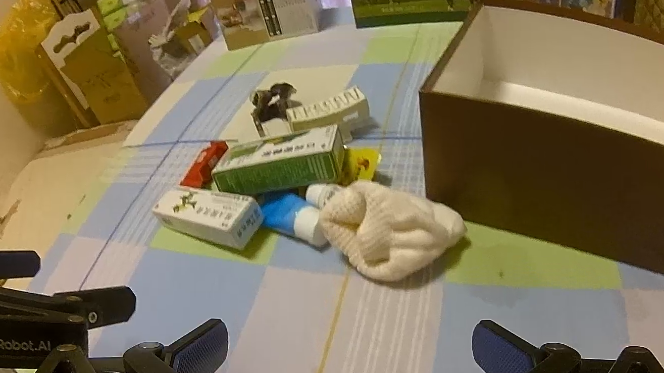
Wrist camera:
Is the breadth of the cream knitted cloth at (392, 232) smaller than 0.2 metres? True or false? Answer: true
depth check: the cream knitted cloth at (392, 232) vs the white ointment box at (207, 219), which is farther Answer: The white ointment box is the farther one.
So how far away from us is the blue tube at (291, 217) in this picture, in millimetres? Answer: Roughly 319 millimetres from the viewpoint.
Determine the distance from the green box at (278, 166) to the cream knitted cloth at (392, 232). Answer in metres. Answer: About 0.122 metres, straight-line.
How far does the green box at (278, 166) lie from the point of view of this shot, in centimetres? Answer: It's roughly 32.3 centimetres from the lens.
